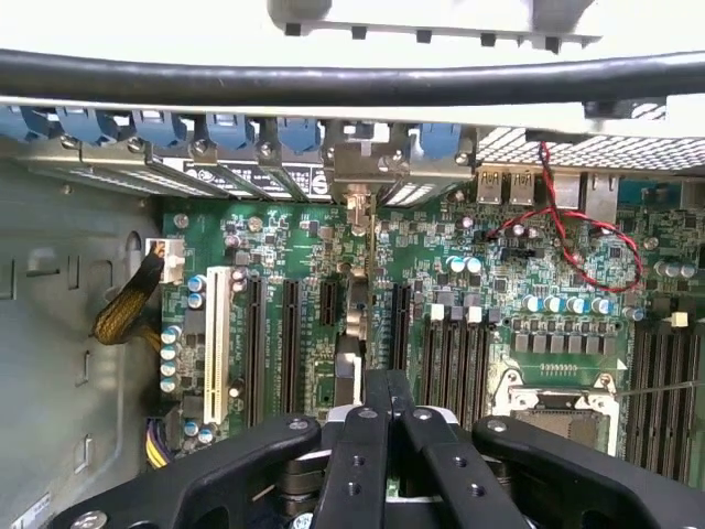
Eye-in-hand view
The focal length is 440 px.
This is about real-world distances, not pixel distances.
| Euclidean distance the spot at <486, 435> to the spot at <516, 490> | 0.014 meters |
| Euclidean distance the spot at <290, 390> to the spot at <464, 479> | 0.178 meters |
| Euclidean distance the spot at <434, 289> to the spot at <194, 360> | 0.143 meters |
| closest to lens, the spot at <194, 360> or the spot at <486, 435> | The spot at <486, 435> |
